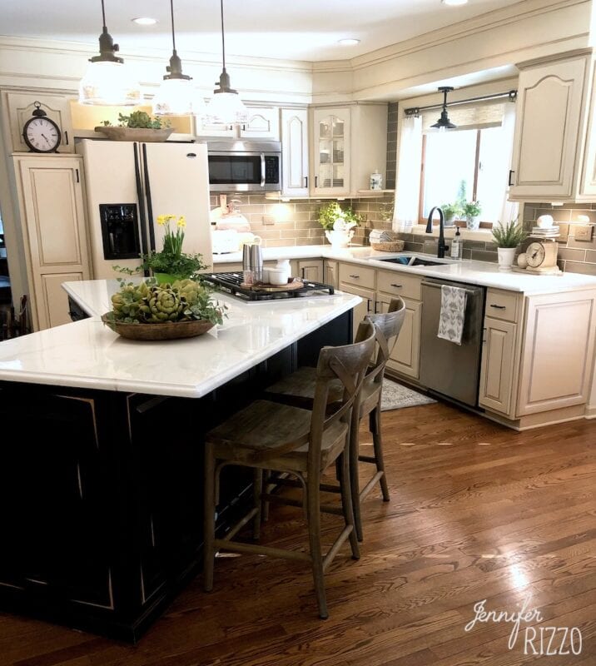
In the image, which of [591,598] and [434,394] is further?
[434,394]

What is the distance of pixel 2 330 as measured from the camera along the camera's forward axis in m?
5.27

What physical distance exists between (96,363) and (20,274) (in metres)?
3.63

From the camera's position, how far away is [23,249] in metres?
4.67

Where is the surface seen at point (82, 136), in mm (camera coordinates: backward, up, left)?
(-4508, 1526, 1668)

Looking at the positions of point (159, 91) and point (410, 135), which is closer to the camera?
point (159, 91)

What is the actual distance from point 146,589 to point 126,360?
0.78 m

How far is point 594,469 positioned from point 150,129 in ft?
12.5

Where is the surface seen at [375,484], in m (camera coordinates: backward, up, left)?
(-2.92, -0.76, -0.39)

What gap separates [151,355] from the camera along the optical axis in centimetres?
199

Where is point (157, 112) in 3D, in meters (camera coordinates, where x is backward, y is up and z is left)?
(-2.79, 1.06, 0.67)

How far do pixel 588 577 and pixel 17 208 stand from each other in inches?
184

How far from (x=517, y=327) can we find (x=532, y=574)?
1538 millimetres

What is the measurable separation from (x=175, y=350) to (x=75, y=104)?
12.1 ft

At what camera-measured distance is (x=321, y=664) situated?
1834 millimetres

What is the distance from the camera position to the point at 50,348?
2090 millimetres

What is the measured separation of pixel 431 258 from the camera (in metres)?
4.83

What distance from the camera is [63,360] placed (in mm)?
1914

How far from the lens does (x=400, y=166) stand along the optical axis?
5.20 meters

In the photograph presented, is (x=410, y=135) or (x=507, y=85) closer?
(x=507, y=85)

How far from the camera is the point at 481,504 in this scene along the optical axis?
2.77 meters

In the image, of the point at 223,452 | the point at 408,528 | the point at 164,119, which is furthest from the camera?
the point at 164,119

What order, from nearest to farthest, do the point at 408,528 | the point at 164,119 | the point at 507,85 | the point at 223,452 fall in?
the point at 223,452
the point at 408,528
the point at 507,85
the point at 164,119
